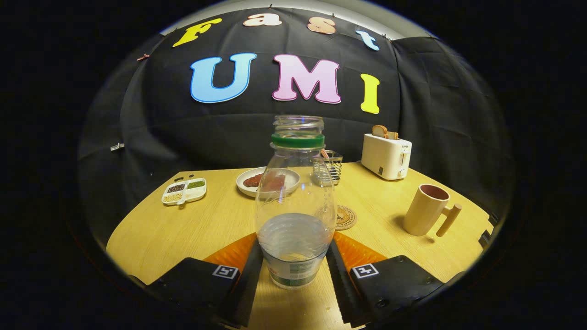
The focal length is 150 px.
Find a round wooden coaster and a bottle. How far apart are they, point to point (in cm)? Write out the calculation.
Round wooden coaster: pixel (345, 213), depth ~ 29.6 cm
Bottle: pixel (296, 204), depth ~ 8.7 cm
Offset in the image plane ~ 13.1 cm
Depth offset = 29.6 - 8.7 = 20.9 cm
Total distance = sqrt(offset in the image plane**2 + depth offset**2) = sqrt(13.1**2 + 20.9**2) = 24.7 cm
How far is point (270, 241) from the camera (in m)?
0.094
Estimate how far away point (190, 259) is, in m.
0.064
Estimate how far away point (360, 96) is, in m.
0.702
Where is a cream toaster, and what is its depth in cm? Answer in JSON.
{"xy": [386, 152], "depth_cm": 46.1}
